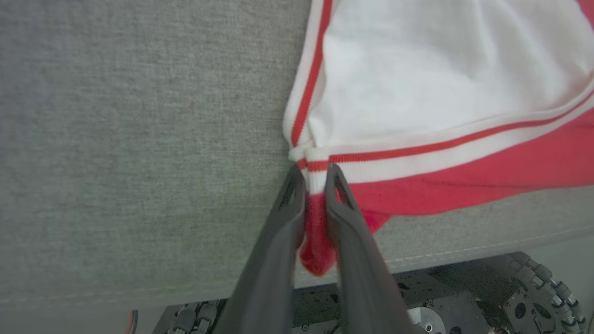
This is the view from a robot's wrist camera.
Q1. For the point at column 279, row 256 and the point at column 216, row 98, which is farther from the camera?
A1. When the point at column 279, row 256 and the point at column 216, row 98 are compared by camera distance, the farther is the point at column 216, row 98.

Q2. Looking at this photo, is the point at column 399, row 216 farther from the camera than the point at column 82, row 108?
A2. Yes

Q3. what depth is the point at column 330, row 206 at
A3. The point at column 330, row 206 lies at roughly 8.1 centimeters from the camera.

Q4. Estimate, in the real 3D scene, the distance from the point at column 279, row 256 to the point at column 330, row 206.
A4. The actual distance between the point at column 279, row 256 and the point at column 330, row 206 is close to 2.3 centimeters.

